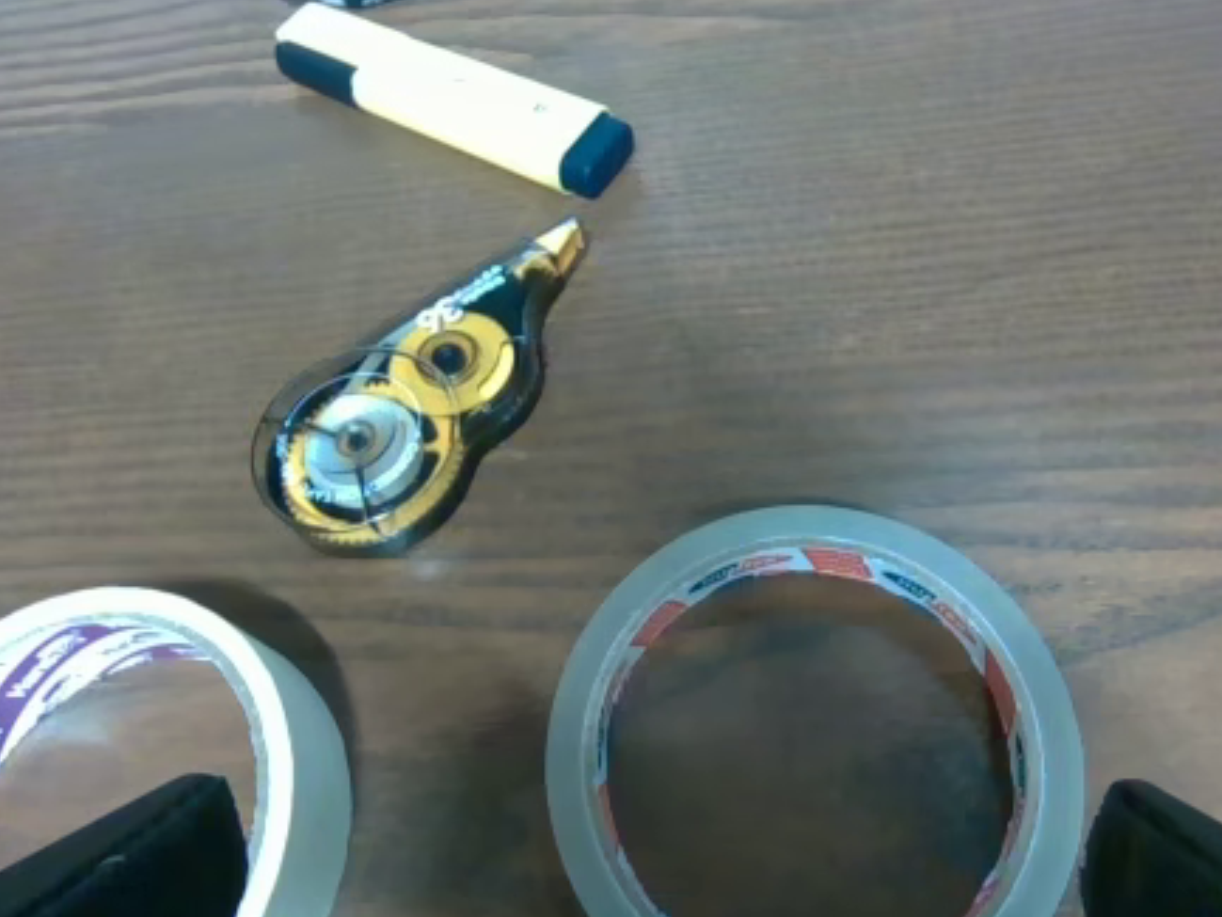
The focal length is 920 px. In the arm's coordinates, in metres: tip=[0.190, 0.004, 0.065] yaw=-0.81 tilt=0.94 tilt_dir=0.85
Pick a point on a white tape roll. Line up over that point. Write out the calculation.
White tape roll: pixel (797, 540)
Where the gripper would land: (701, 892)
Error right in the picture ≈ 0.021 m
Error up in the picture ≈ 0.063 m
Picture right, in the arm's axes = (cos(yaw), sin(yaw)) = (cos(-0.81), sin(-0.81)) = (0.689, -0.724)
Picture up, in the arm's axes = (-sin(yaw), cos(yaw)) = (0.724, 0.689)
Move = error right · picture right + error up · picture up = 0.021 · (0.689, -0.724) + 0.063 · (0.724, 0.689) = (0.060, 0.028) m
New position = tip + move = (0.190, 0.004) + (0.060, 0.028) = (0.250, 0.032) m
Length of the move = √(0.060² + 0.028²) = 0.066 m
Already lined up (within 0.02 m)? 0.066 ≥ 0.02, so no
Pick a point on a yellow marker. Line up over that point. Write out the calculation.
Yellow marker: pixel (509, 119)
Where the gripper would land: (701, 892)
Error right in the picture ≈ -0.047 m
Error up in the picture ≈ 0.188 m
Picture right, in the arm's axes = (cos(yaw), sin(yaw)) = (cos(-0.81), sin(-0.81)) = (0.689, -0.724)
Picture up, in the arm's axes = (-sin(yaw), cos(yaw)) = (0.724, 0.689)
Move = error right · picture right + error up · picture up = -0.047 · (0.689, -0.724) + 0.188 · (0.724, 0.689) = (0.104, 0.164) m
New position = tip + move = (0.190, 0.004) + (0.104, 0.164) = (0.294, 0.168) m
Length of the move = √(0.104² + 0.164²) = 0.194 m
Already lined up (within 0.02 m)? 0.194 ≥ 0.02, so no
